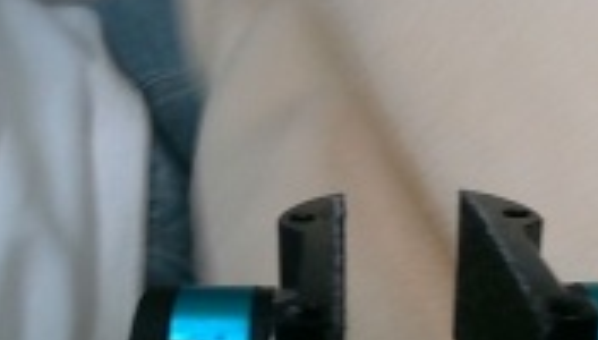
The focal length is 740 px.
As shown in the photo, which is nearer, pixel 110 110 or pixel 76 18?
pixel 110 110

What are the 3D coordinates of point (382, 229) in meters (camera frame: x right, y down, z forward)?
(0.025, 0.018, 0.215)

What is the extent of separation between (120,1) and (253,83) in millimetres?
158

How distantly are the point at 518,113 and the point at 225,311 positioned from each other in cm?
17.6

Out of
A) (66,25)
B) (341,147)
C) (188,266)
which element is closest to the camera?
(341,147)

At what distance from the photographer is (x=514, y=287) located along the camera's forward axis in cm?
8.4

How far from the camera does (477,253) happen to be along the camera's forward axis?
10.6 cm

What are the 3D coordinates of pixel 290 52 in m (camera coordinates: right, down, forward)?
(-0.003, -0.043, 0.278)

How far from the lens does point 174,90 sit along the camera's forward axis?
0.36m

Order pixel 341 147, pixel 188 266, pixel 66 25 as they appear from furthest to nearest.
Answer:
pixel 66 25, pixel 188 266, pixel 341 147

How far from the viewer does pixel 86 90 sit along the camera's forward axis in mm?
310

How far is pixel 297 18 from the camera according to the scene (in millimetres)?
284

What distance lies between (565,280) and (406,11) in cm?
11.6

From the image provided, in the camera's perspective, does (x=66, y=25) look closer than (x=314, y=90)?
No

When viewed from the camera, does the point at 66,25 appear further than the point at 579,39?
Yes

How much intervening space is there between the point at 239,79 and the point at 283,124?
3.6 centimetres

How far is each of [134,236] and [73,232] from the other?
23 millimetres

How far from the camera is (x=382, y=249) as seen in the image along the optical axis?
210 mm

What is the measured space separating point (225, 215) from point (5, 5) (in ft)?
0.50

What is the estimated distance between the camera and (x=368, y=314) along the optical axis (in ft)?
0.65

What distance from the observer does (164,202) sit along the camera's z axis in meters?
0.29

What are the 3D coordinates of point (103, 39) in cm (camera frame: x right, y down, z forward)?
(-9.8, -6.5, 38.2)

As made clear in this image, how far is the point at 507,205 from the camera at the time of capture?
0.377 ft
